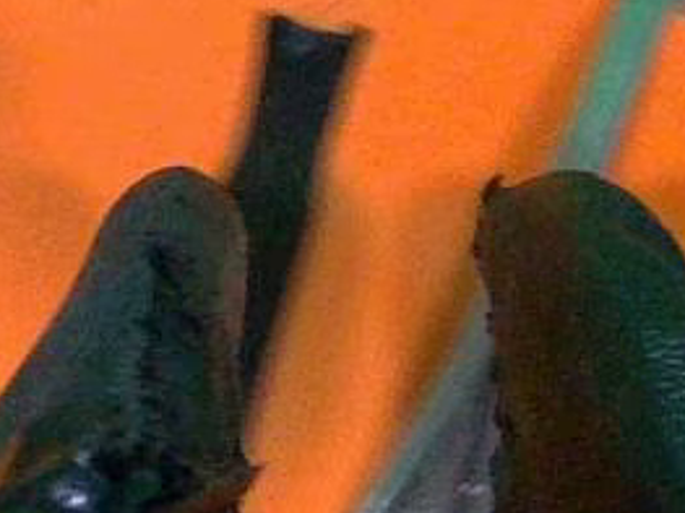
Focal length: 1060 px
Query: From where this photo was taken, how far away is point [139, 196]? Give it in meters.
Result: roughly 0.090 m
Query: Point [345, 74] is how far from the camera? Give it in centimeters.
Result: roughly 14.8 cm
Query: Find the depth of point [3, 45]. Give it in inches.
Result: roughly 5.9 in
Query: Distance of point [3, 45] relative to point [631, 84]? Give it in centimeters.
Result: roughly 8.9 cm
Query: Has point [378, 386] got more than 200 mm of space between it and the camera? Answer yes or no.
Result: no
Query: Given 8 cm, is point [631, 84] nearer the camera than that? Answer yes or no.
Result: no
